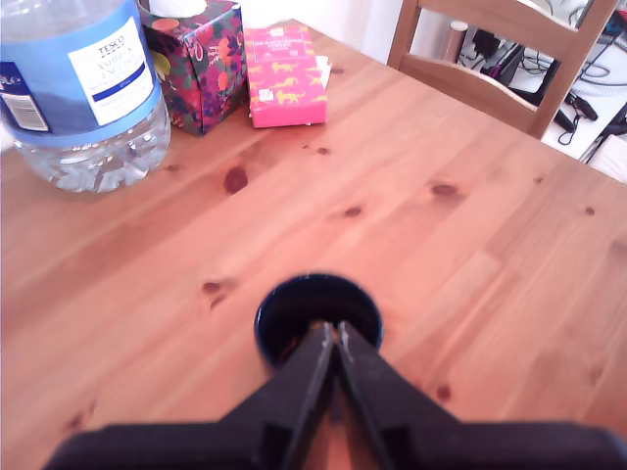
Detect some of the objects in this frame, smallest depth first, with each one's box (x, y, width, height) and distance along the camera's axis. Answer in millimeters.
1. dark blue cup: [255, 273, 128, 94], 328 mm
2. large plastic water bottle: [0, 0, 170, 192], 379 mm
3. floral tissue box: [139, 0, 109, 136], 468 mm
4. pink box: [244, 26, 83, 101], 543 mm
5. wooden chair: [388, 0, 229, 139], 717 mm

